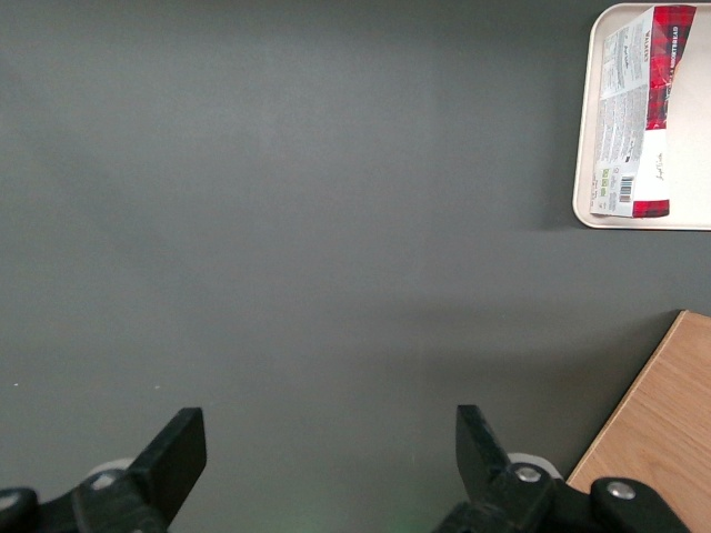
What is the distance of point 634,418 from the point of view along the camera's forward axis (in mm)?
562

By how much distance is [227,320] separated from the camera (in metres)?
0.606

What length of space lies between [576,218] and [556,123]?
12.4cm

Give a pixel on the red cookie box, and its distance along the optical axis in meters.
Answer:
(639, 106), 0.463 meters

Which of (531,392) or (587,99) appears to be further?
(531,392)

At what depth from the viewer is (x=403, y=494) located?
0.646 metres

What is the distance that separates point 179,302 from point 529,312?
48.6cm

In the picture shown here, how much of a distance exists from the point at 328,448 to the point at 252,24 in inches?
23.00

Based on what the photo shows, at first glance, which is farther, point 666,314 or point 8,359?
point 8,359

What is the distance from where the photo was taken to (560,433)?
0.619 m

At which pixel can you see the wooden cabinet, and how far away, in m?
[661, 428], 0.518 m

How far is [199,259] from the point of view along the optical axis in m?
0.591

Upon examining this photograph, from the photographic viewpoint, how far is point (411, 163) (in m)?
0.557

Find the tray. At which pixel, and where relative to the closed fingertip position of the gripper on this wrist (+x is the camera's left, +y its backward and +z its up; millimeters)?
(587, 167), offset (-306, -387, 188)

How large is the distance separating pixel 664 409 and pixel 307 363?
0.461 metres

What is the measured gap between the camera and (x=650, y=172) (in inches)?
17.81

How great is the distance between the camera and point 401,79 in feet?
1.768

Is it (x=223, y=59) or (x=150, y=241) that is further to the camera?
(x=150, y=241)

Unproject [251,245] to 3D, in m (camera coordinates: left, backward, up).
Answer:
(0.145, -0.585, 0.036)

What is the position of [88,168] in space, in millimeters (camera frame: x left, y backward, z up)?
(362, -573, 139)
